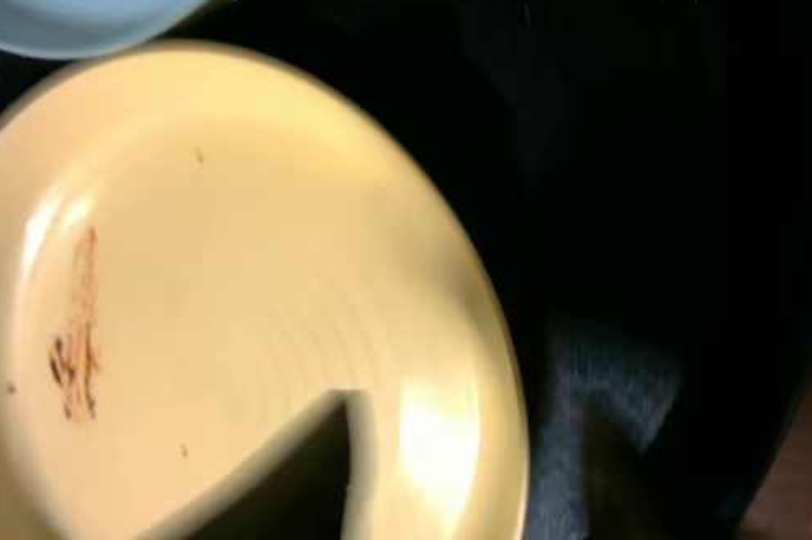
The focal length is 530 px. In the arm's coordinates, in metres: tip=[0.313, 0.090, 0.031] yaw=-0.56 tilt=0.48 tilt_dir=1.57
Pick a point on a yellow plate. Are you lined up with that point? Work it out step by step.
Yellow plate: pixel (236, 279)
Going straight down, the gripper lands at: (492, 393)
Error right in the image ≈ -0.069 m
Error up in the image ≈ 0.024 m
Image right, in the arm's axes = (cos(yaw), sin(yaw)) = (cos(-0.56), sin(-0.56)) = (0.847, -0.531)
Image up, in the arm's axes = (-sin(yaw), cos(yaw)) = (0.531, 0.847)
Move = error right × image right + error up × image up = -0.069 × (0.847, -0.531) + 0.024 × (0.531, 0.847) = (-0.046, 0.057) m
New position = tip + move = (0.313, 0.090) + (-0.046, 0.057) = (0.267, 0.147) m
Length of the move = √((-0.046)² + 0.057²) = 0.073 m
Lined up (within 0.02 m)? 0.073 ≥ 0.02, so no
